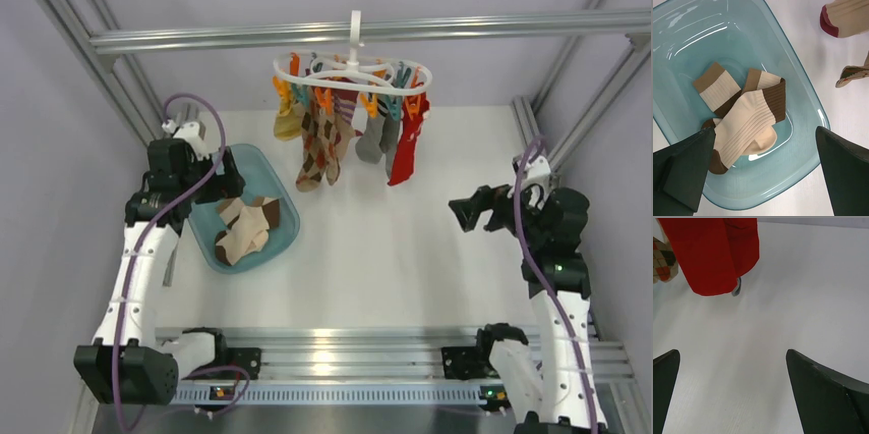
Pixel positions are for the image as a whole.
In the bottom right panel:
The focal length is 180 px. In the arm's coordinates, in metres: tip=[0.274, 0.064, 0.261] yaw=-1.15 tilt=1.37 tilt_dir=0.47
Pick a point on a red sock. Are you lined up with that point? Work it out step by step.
Red sock: pixel (712, 254)
Spot straight below the gripper: (759, 394)
Error right in the image ≈ -0.039 m
Error up in the image ≈ 0.161 m
Image right, in the arm's axes = (cos(yaw), sin(yaw)) = (cos(-1.15), sin(-1.15)) = (0.408, -0.913)
Image up, in the arm's axes = (-sin(yaw), cos(yaw)) = (0.913, 0.408)
Move = error right × image right + error up × image up = -0.039 × (0.408, -0.913) + 0.161 × (0.913, 0.408) = (0.131, 0.101) m
Goal = tip + move = (0.274, 0.064) + (0.131, 0.101) = (0.405, 0.165) m
Length of the move = √(0.131² + 0.101²) = 0.165 m
Lined up (within 0.02 m)? 0.165 ≥ 0.02, so no
